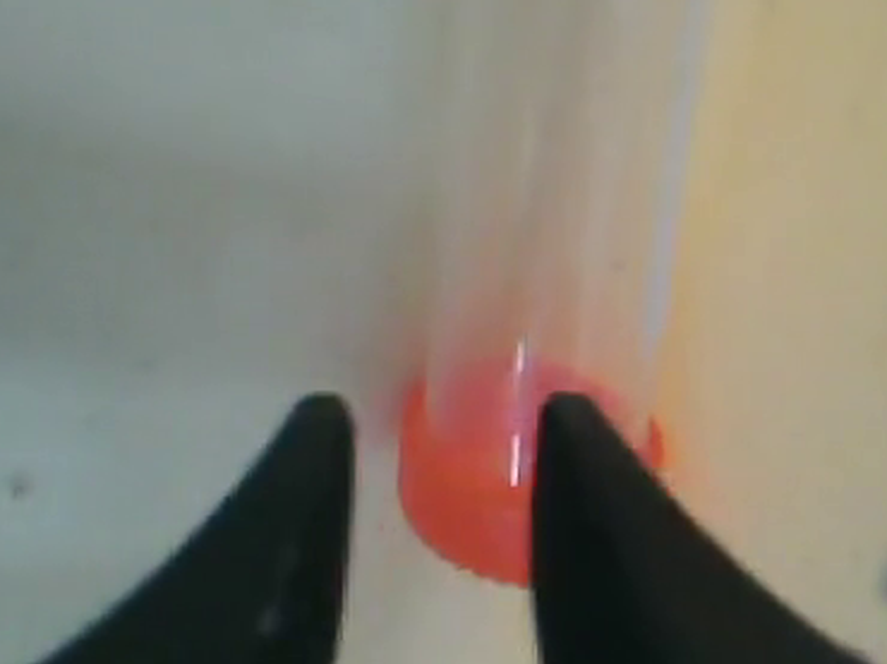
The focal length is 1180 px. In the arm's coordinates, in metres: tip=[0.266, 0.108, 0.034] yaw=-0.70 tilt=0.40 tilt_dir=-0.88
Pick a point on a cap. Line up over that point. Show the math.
Cap: at (466, 502)
Spot straight below the gripper: (339, 305)
Gap right in the picture ≈ 0.010 m
Gap up in the picture ≈ -0.020 m
Picture right, in the arm's axes = (cos(yaw), sin(yaw)) = (cos(-0.70), sin(-0.70)) = (0.765, -0.644)
Picture up, in the arm's axes = (-sin(yaw), cos(yaw)) = (0.644, 0.765)
Move = gap right × picture right + gap up × picture up = 0.010 × (0.765, -0.644) + (-0.020) × (0.644, 0.765) = (-0.005, -0.022) m
Target = tip + move = (0.266, 0.108) + (-0.005, -0.022) = (0.261, 0.086) m
Length of the move = √((-0.005)² + (-0.022)²) = 0.023 m
Lined up before the move (within 0.02 m)? 0.023 ≥ 0.02, so no
